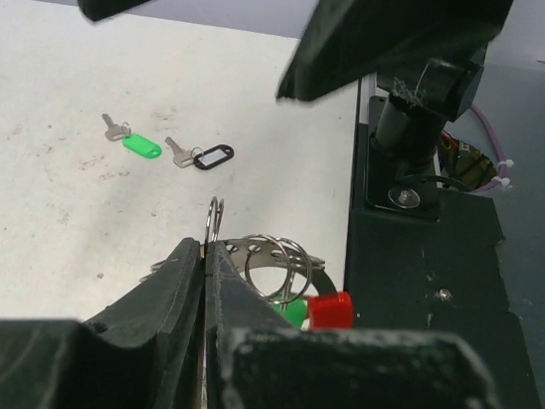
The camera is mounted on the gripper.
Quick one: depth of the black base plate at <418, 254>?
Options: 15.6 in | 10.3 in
15.6 in
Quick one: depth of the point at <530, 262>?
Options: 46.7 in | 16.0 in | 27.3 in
16.0 in
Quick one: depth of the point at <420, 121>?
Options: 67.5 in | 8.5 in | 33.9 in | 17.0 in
17.0 in
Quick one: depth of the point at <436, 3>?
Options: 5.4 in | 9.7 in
5.4 in
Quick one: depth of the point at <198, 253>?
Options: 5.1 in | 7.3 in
5.1 in
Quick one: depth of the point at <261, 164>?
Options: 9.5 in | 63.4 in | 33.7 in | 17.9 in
17.9 in
